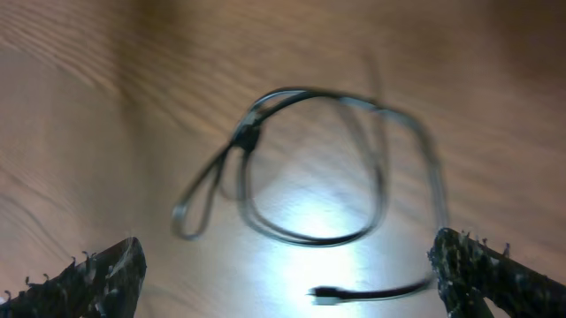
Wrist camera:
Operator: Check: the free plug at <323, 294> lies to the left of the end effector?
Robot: no
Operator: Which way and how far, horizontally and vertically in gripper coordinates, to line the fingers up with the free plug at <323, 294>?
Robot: right: 0.036 meters, then down: 0.139 meters
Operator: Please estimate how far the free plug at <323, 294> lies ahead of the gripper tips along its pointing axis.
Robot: 0.104 meters
